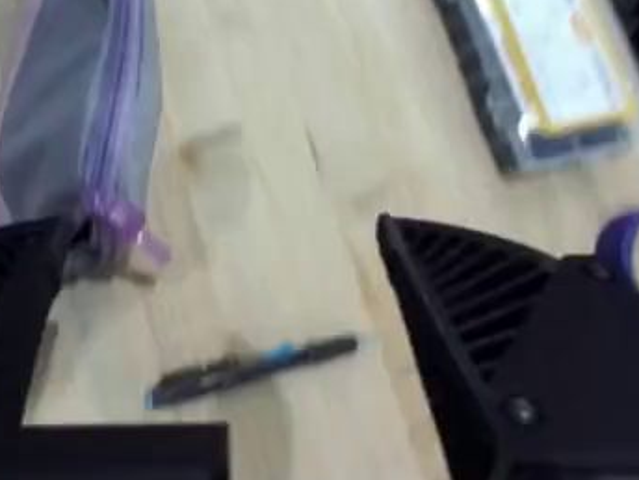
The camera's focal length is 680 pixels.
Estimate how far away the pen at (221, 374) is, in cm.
40.6
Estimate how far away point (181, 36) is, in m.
0.442
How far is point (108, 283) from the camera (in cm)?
38.2
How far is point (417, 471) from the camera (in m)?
0.405
